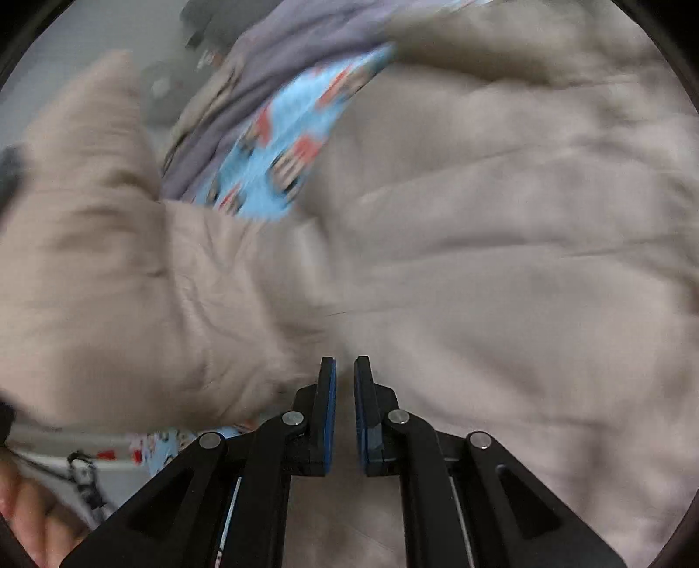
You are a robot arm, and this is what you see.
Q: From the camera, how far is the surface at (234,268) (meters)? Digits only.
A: 0.152
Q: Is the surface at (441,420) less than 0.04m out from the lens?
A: No.
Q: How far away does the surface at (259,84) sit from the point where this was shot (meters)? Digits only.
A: 0.323
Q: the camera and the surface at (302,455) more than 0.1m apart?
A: No.
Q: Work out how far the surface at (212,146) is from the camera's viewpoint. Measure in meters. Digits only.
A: 0.415
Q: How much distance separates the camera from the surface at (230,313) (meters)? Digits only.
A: 0.139
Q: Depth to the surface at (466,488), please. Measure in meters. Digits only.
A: 0.058
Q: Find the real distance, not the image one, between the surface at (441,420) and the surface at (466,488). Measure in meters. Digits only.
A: 0.040
